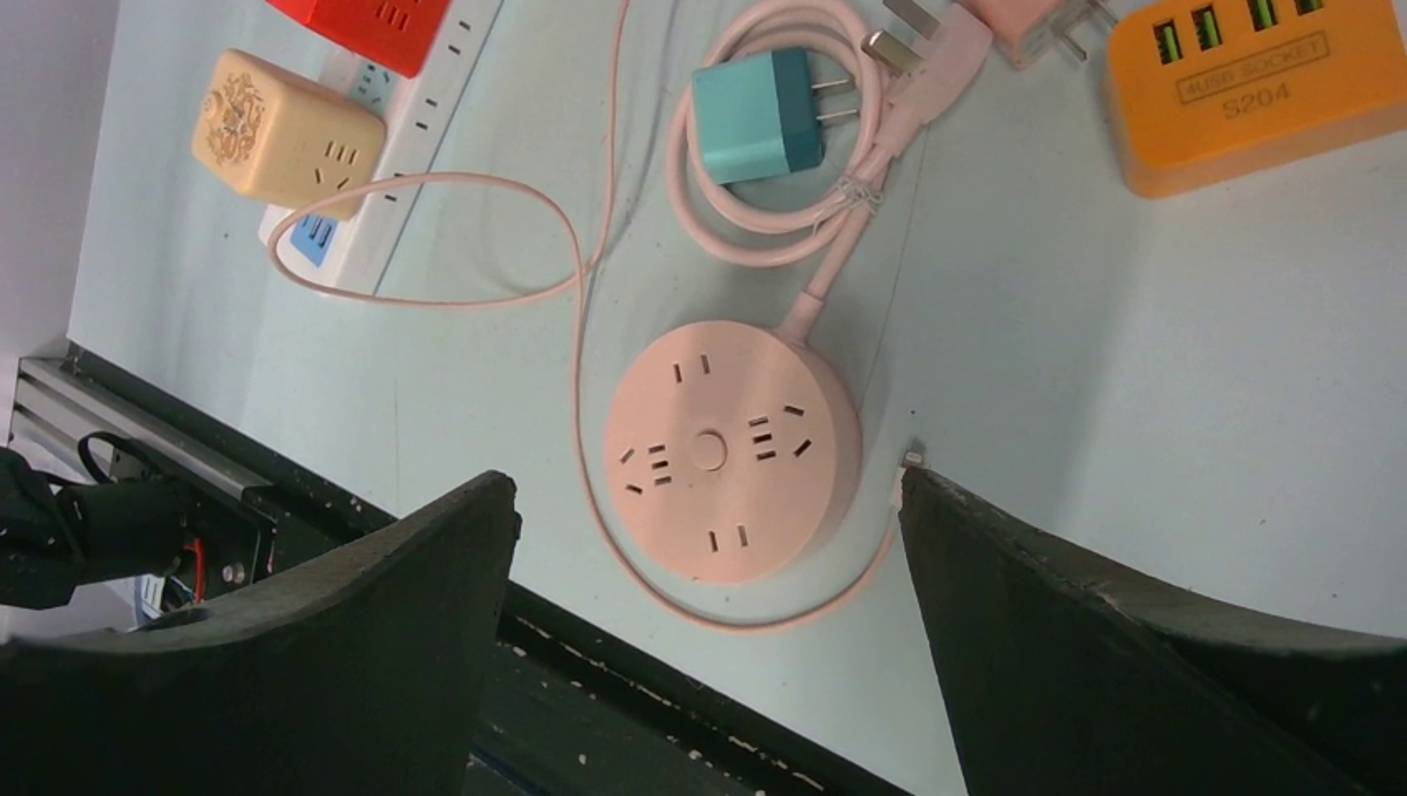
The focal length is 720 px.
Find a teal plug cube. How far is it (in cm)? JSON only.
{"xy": [759, 141], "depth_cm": 26.0}
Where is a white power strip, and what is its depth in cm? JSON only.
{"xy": [334, 252], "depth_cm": 37.7}
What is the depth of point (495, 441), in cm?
36.1
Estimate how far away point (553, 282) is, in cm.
34.6
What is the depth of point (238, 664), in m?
0.062
